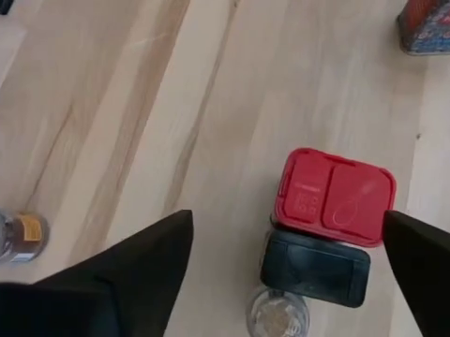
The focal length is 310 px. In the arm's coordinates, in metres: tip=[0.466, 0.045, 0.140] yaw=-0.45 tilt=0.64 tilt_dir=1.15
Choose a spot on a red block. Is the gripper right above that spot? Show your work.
Red block: at (337, 198)
Spot straight below the gripper: (281, 233)
Gap right in the image ≈ 0.032 m
Gap up in the image ≈ 0.019 m
Image right, in the arm's axes = (cos(yaw), sin(yaw)) = (cos(-0.45), sin(-0.45)) = (0.900, -0.435)
Image up, in the arm's axes = (-sin(yaw), cos(yaw)) = (0.435, 0.900)
Move = gap right × image right + gap up × image up = 0.032 × (0.900, -0.435) + 0.019 × (0.435, 0.900) = (0.037, 0.003) m
Target = tip + move = (0.466, 0.045) + (0.037, 0.003) = (0.503, 0.048) m
Distance to move = √(0.037² + 0.003²) = 0.037 m
Lined up (within 0.02 m)? 0.037 ≥ 0.02, so no
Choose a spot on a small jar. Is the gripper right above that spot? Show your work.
Small jar: at (277, 314)
Spot straight below the gripper: (281, 233)
Gap right in the image ≈ -0.003 m
Gap up in the image ≈ -0.045 m
Image right, in the arm's axes = (cos(yaw), sin(yaw)) = (cos(-0.45), sin(-0.45)) = (0.900, -0.435)
Image up, in the arm's axes = (-sin(yaw), cos(yaw)) = (0.435, 0.900)
Move = gap right × image right + gap up × image up = -0.003 × (0.900, -0.435) + (-0.045) × (0.435, 0.900) = (-0.022, -0.039) m
Target = tip + move = (0.466, 0.045) + (-0.022, -0.039) = (0.444, 0.006) m
Distance to move = √((-0.022)² + (-0.039)²) = 0.045 m
Lined up (within 0.02 m)? 0.045 ≥ 0.02, so no
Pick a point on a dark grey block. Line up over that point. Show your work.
Dark grey block: at (314, 267)
Spot straight below the gripper: (281, 233)
Gap right in the image ≈ 0.018 m
Gap up in the image ≈ -0.018 m
Image right, in the arm's axes = (cos(yaw), sin(yaw)) = (cos(-0.45), sin(-0.45)) = (0.900, -0.435)
Image up, in the arm's axes = (-sin(yaw), cos(yaw)) = (0.435, 0.900)
Move = gap right × image right + gap up × image up = 0.018 × (0.900, -0.435) + (-0.018) × (0.435, 0.900) = (0.008, -0.024) m
Target = tip + move = (0.466, 0.045) + (0.008, -0.024) = (0.474, 0.021) m
Distance to move = √(0.008² + (-0.024)²) = 0.025 m
Lined up before moving (within 0.02 m)? 0.025 ≥ 0.02, so no
